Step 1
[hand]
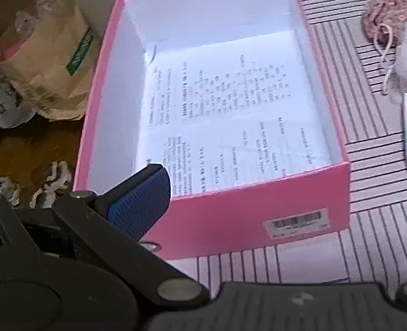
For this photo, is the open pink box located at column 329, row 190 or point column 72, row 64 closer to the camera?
It looks like the open pink box located at column 329, row 190 is nearer.
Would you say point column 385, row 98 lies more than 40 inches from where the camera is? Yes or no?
no
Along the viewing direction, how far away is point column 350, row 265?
I'd estimate 13.1 inches.
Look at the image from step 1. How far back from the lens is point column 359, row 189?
It's roughly 14.5 inches from the lens.
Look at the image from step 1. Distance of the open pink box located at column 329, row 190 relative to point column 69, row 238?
Around 8.9 inches.
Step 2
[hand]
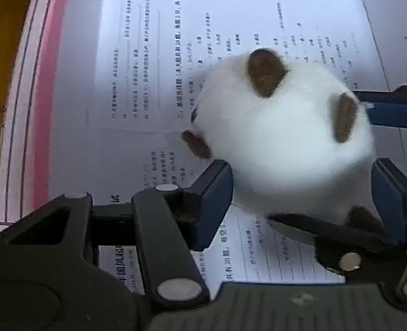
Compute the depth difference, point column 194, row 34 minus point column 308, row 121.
Point column 194, row 34 is farther by 4.7 inches.
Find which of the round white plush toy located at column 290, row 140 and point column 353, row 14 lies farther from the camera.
That would be point column 353, row 14.
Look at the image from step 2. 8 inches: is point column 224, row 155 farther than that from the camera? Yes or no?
no
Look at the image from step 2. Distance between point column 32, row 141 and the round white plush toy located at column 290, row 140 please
It's about 3.6 inches.
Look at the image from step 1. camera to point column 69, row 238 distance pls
Its depth is about 3.7 inches.
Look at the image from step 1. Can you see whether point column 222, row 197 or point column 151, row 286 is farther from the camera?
The farther one is point column 222, row 197.
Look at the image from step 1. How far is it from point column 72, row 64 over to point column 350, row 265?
Around 42.8 inches.
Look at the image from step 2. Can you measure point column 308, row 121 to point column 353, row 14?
It comes to 7.3 inches.
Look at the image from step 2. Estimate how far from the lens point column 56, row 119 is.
That's 6.1 inches.
